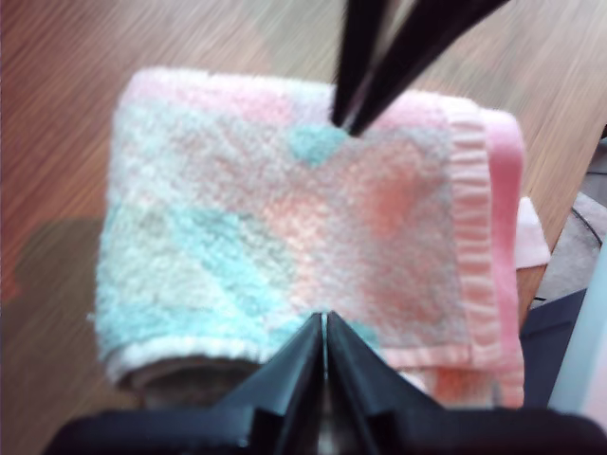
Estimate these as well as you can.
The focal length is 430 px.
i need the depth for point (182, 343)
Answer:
The depth is 10.2 centimetres.
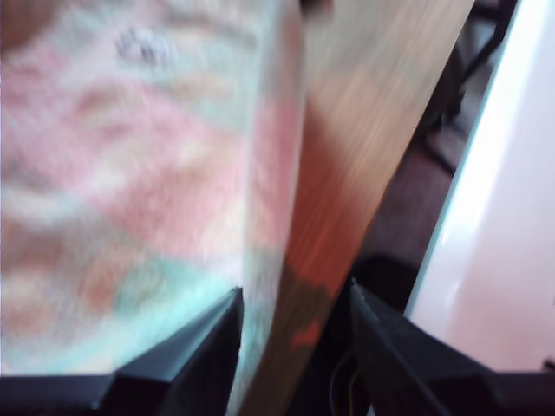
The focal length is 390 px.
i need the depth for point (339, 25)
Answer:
The depth is 27.1 centimetres.
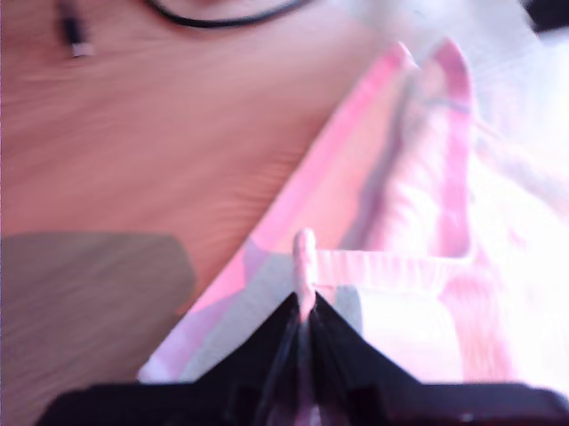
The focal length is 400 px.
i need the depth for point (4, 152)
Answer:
The depth is 18.5 centimetres.
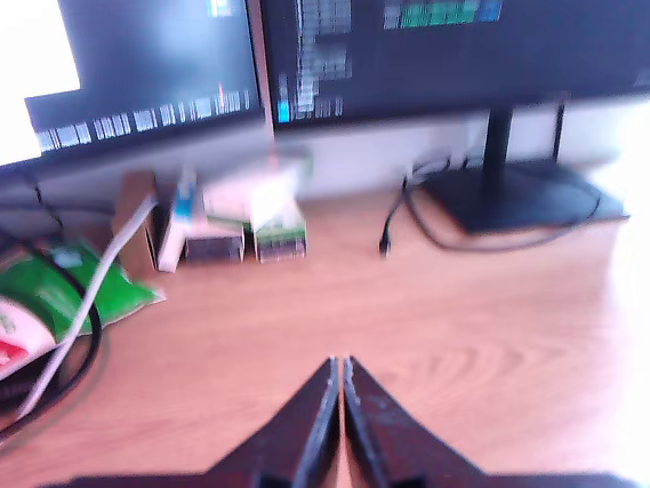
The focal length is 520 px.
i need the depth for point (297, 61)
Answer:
The depth is 45.4 centimetres.
